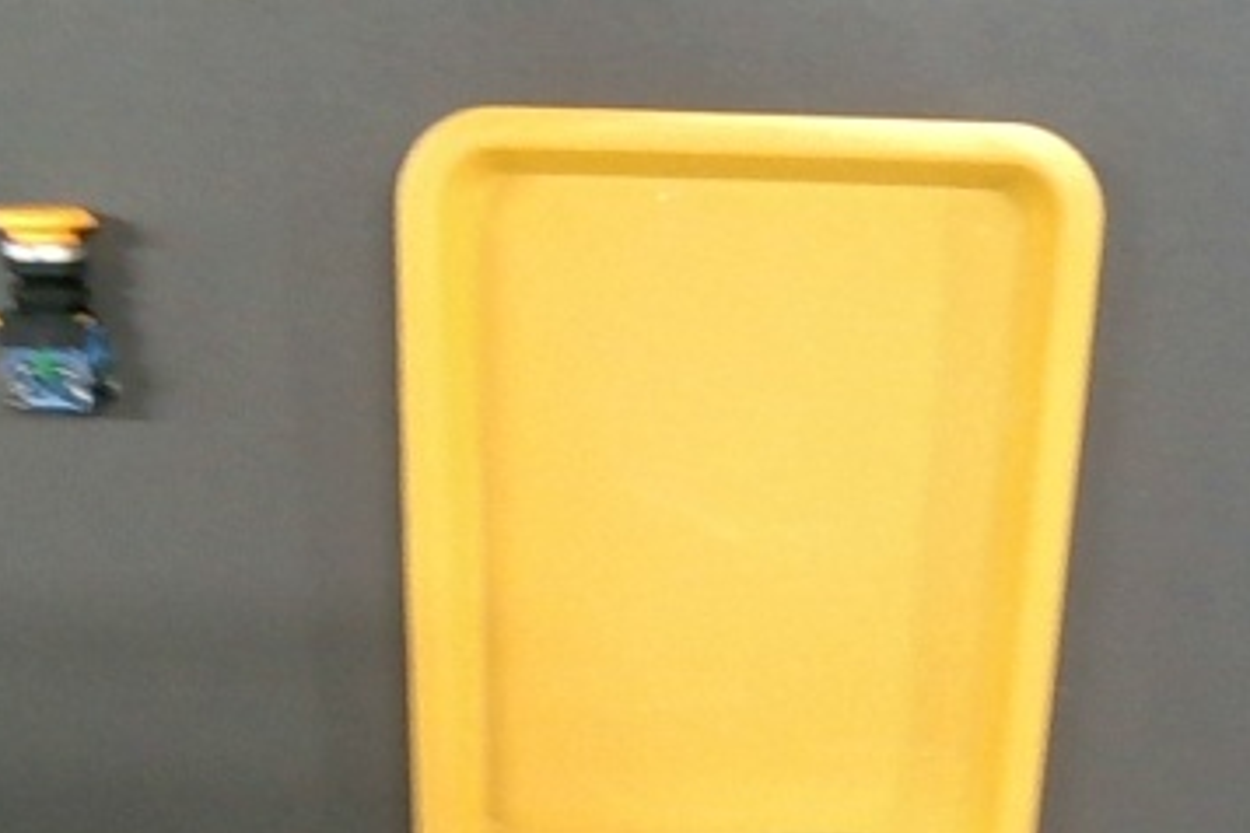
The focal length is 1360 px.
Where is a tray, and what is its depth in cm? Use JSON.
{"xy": [737, 512], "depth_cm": 57.1}
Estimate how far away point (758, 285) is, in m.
0.544
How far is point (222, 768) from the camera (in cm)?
61.4
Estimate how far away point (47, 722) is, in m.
0.610
